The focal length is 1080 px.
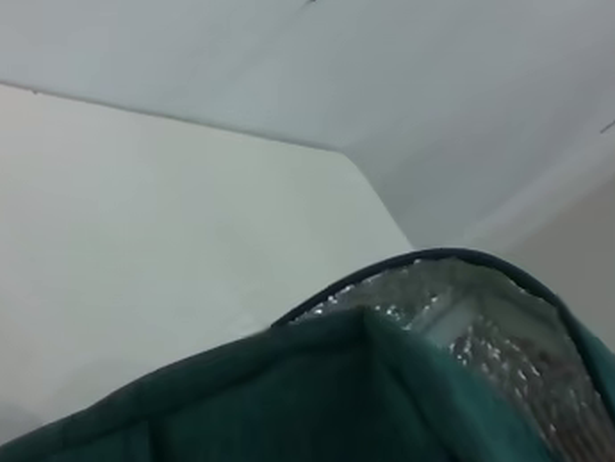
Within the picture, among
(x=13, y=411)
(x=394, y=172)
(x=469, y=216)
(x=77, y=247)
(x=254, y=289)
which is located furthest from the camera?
(x=469, y=216)

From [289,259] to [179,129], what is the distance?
0.329 ft

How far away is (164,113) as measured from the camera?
2.056 ft

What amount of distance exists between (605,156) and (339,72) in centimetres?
70.8

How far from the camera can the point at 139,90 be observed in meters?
0.59

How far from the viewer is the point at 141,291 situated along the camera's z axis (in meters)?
0.49

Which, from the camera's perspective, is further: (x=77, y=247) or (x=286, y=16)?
(x=286, y=16)

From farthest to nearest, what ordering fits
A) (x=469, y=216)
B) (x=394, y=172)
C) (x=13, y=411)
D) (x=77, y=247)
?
(x=469, y=216), (x=394, y=172), (x=77, y=247), (x=13, y=411)

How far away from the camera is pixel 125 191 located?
542 mm

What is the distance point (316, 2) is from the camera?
613 millimetres

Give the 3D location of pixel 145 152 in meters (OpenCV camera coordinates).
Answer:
(-0.087, -0.042, 0.587)

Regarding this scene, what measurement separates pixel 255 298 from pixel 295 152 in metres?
0.21

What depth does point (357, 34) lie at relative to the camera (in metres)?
0.68

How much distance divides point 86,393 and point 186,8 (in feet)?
0.70

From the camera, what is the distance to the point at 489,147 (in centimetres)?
104.3

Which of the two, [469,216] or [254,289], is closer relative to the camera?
[254,289]

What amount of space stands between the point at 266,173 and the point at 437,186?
389mm

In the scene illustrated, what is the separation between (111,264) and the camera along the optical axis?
48.9cm

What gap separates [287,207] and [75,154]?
19.6cm

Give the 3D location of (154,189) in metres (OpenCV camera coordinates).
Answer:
(-0.080, -0.022, 0.568)

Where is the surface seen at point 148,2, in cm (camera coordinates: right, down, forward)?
(-7.5, -10.7, 51.9)

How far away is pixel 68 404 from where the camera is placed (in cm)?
40.5

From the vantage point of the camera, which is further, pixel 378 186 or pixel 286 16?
pixel 378 186
